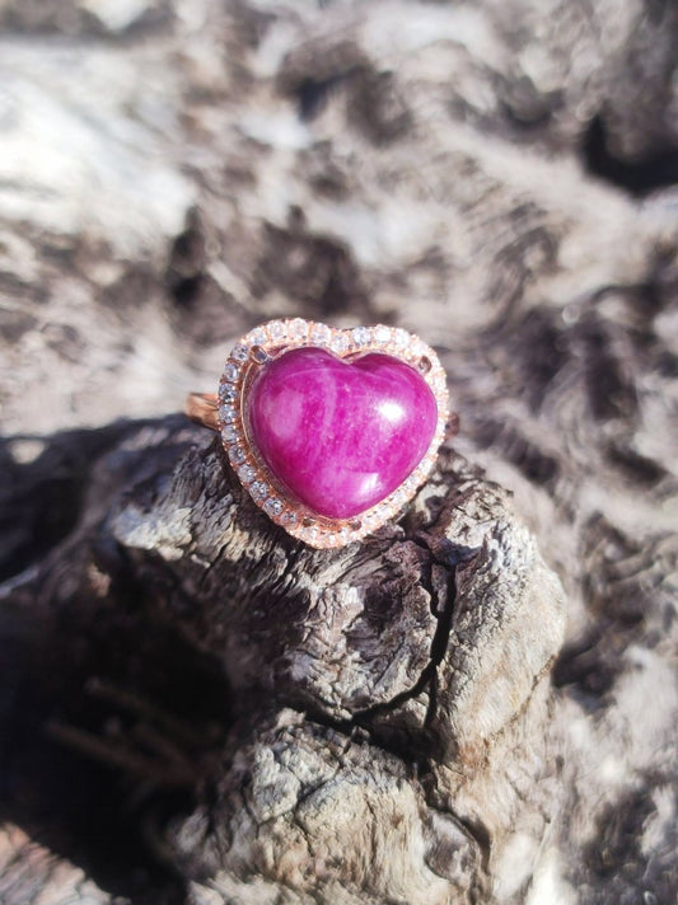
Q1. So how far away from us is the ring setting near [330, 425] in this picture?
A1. I'd say 67 mm.

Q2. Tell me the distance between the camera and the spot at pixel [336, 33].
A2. The spot at pixel [336, 33] sits about 89 mm away.

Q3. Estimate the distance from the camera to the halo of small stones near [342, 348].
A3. 73 mm, roughly.

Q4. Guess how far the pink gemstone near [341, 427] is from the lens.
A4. Maybe 68 mm.

